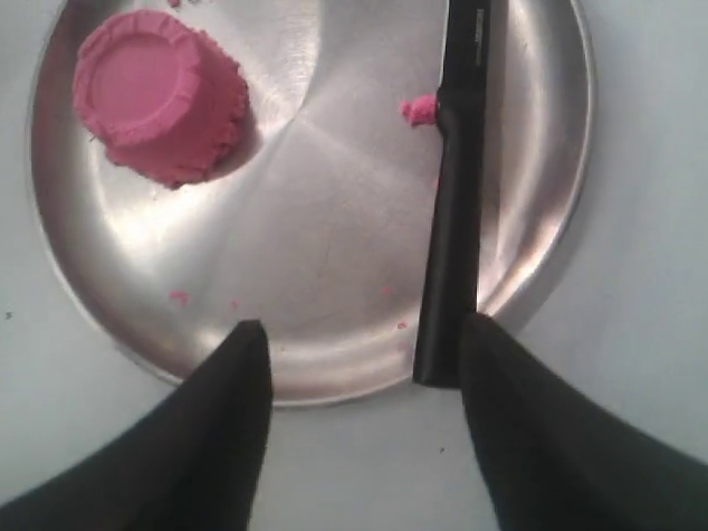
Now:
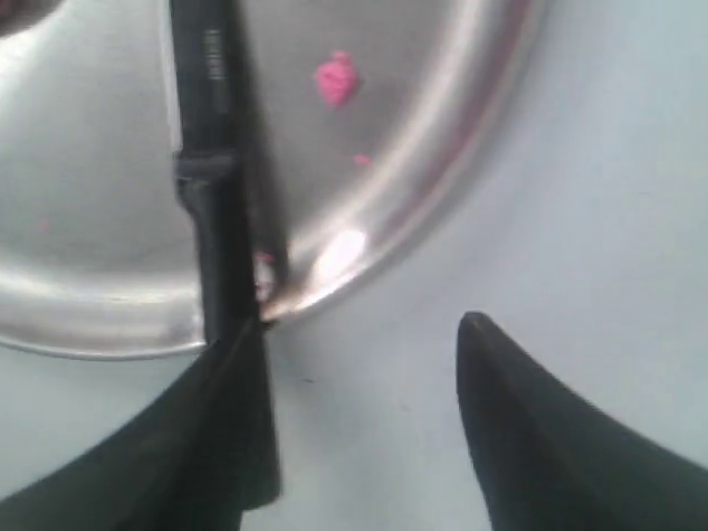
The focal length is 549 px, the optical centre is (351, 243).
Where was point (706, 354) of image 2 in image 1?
out of view
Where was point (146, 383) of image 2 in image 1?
[312, 435]
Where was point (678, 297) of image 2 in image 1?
out of view
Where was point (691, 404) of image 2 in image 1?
out of view
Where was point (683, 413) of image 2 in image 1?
out of view
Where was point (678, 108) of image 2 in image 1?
out of view
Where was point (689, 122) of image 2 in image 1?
out of view
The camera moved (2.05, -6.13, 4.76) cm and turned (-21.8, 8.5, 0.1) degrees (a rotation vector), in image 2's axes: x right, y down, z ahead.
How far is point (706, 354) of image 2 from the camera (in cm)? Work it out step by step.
Same point in image 1: out of view, so can't triangulate
Estimated depth ≈ 20.2 cm
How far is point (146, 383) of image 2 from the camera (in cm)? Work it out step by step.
Same point in image 1: (312, 435)
Lens distortion: small
Corrected for the turn = (312, 435) rotated by (21.8, -8.5, -0.1) degrees = (232, 220)
Disparity in y = 220 − 383 = -163 px
Pixels from centre = 220 − 243 = -23 px
Depth = (focal length × move down − pixels from centre × move ahead) ÷ disparity = (549 × (-6.13) − (-23) × 4.76) ÷ (-163) = (-3365.37 − (-109.48)) ÷ (-163) = -3255.89 ÷ (-163) = 20.0 cm
